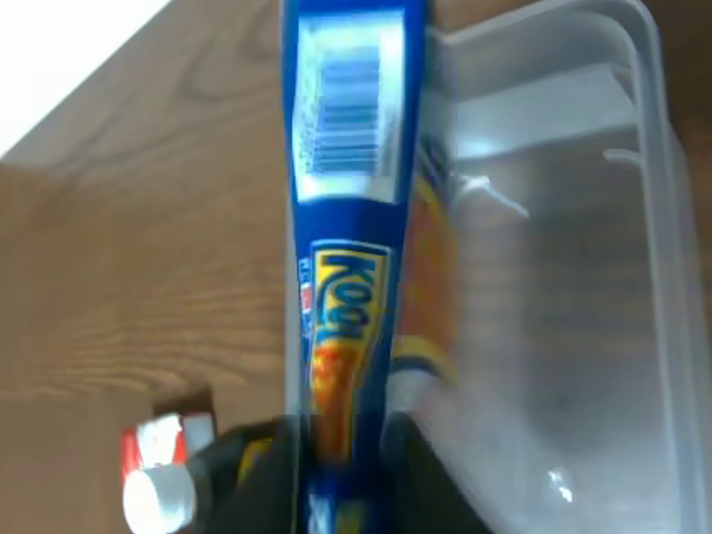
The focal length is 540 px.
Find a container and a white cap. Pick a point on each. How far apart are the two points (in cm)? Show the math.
Container: at (571, 430), depth ≈ 22.9 cm
White cap: at (158, 486), depth ≈ 24.3 cm
Difference in the image plane ≈ 18.4 cm
Depth difference = 24.3 − 22.9 = 1.4 cm
Distance = √(difference in the image plane² + depth difference²) = √(18.4² + 1.4²) = 18.5 cm
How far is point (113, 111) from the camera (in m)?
0.540
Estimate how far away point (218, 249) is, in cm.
40.6
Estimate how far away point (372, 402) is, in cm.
7.9
